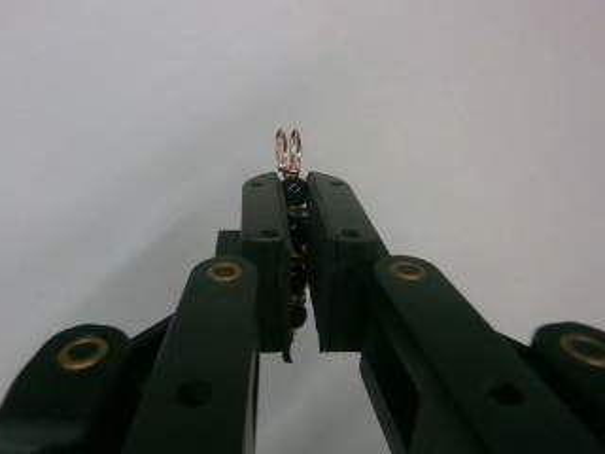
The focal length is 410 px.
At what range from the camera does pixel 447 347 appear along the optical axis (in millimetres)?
60

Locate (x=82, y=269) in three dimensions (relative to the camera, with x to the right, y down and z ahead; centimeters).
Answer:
(-8.0, 1.5, 14.2)

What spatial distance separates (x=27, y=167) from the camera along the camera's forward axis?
14.8 cm

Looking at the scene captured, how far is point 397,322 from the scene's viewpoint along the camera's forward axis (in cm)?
6.8

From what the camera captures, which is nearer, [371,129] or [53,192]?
[53,192]

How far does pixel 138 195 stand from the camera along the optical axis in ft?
0.496

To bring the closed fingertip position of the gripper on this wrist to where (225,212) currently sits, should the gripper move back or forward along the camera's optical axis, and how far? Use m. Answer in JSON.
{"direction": "forward", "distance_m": 0.047}

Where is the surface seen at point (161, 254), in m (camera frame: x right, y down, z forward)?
(-0.052, 0.010, 0.147)

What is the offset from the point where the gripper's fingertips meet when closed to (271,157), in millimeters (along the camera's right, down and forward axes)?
(-7, -23, 55)

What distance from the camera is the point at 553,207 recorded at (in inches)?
6.84

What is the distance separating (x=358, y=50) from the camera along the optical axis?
0.180 m

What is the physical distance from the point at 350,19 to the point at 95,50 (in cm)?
11.1

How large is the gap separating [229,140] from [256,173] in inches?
0.68

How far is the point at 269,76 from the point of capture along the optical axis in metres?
0.171

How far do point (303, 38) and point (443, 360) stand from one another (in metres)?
0.157

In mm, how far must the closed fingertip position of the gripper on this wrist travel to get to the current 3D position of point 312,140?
67

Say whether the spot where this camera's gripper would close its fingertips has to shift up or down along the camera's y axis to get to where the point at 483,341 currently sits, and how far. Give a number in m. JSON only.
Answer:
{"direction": "down", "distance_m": 0.021}

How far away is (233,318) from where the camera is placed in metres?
0.064

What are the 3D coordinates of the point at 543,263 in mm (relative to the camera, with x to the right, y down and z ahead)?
(93, 14, 167)

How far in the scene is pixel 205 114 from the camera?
163 mm

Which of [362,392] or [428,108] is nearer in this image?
[362,392]

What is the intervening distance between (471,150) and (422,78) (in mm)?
37

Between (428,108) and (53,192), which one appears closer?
(53,192)

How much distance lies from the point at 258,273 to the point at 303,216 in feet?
0.109

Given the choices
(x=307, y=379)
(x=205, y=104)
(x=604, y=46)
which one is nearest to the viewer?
(x=307, y=379)

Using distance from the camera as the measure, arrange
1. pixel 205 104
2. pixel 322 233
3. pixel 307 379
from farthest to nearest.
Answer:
pixel 205 104
pixel 307 379
pixel 322 233

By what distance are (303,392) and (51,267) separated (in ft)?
0.329
